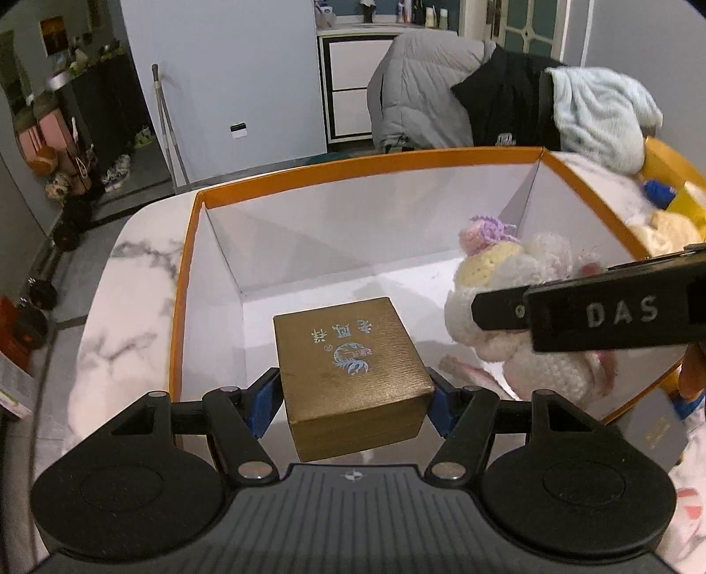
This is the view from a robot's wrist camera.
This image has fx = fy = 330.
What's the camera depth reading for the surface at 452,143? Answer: around 774 millimeters
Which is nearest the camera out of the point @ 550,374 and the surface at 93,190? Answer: the point @ 550,374
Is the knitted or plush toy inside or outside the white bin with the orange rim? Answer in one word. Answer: Inside
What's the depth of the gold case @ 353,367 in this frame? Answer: around 126 millimeters
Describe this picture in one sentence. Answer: A black gripper holds a small gold box with blue markings over a white, orange-rimmed bin that has a soft knitted or plush toy in it.
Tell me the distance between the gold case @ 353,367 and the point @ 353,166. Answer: around 156 millimeters
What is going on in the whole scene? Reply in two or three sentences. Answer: A gripper is holding a small gold box over an open white bin with an orange rim, which sits on a white marble-patterned table. A soft knitted or plush toy is in the bin, and a black bar marked "DAS" reaches in from the right. Behind the table are a grey puffy jacket, a dark garment and a pale fluffy cloth, with a white-fronted cabinet and more of the room beyond.
